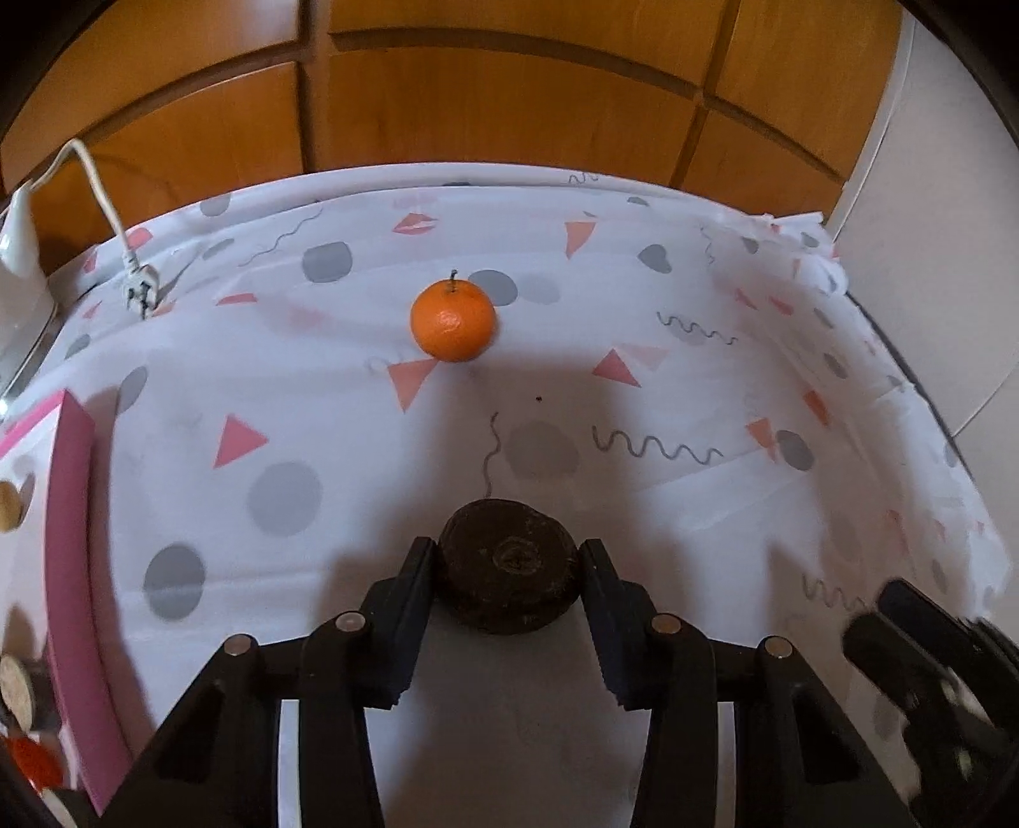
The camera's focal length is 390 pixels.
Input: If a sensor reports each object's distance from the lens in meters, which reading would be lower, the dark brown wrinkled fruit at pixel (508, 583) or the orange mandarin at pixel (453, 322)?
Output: the dark brown wrinkled fruit
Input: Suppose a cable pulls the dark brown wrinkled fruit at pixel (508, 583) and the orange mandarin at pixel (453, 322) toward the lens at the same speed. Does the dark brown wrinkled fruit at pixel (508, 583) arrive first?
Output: yes
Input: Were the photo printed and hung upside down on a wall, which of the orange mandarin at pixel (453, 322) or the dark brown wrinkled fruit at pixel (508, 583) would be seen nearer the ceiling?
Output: the dark brown wrinkled fruit
